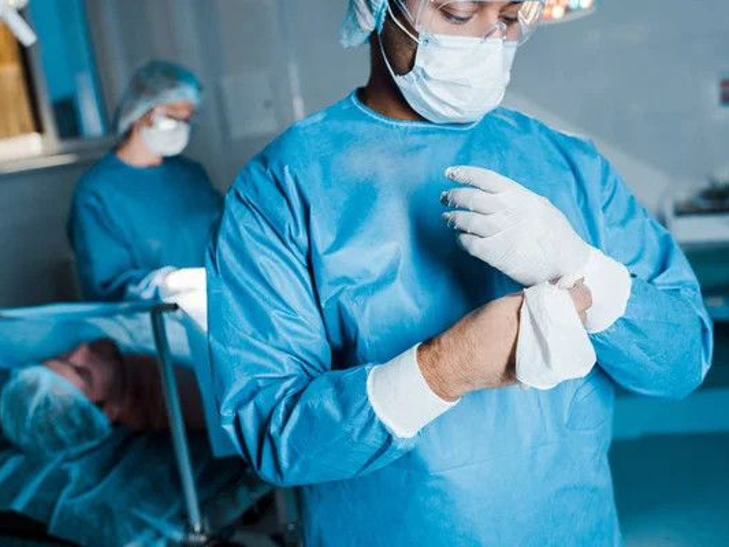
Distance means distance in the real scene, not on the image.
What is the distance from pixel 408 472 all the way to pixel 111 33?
3.36 metres

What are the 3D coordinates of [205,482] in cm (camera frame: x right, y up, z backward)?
(-43, -57, -203)

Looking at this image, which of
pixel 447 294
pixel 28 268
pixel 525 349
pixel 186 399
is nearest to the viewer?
pixel 525 349

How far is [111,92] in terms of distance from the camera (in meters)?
3.83

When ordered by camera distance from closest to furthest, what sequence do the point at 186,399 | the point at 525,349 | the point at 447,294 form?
1. the point at 525,349
2. the point at 447,294
3. the point at 186,399

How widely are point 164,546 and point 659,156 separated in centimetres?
265

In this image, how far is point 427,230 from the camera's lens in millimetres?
985

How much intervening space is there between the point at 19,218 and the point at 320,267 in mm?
2830

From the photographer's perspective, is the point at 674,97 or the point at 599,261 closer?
the point at 599,261

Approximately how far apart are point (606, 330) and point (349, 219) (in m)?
0.35

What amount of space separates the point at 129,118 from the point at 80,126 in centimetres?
150

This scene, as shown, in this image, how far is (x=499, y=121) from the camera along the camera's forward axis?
43.7 inches

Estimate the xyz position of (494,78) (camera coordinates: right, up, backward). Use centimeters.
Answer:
(18, 27, -103)

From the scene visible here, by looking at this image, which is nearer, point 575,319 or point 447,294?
point 575,319

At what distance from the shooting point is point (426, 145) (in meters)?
1.03

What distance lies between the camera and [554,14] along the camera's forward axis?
2.32 meters

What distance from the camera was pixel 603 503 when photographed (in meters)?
1.05

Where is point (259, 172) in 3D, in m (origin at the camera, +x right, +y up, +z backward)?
(-0.14, 0.13, -0.99)

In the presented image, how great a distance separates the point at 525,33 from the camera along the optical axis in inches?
42.2

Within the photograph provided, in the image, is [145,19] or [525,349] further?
[145,19]

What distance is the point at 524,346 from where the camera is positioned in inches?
30.9

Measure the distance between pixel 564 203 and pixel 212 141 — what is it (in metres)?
2.81

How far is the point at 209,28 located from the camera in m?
3.49
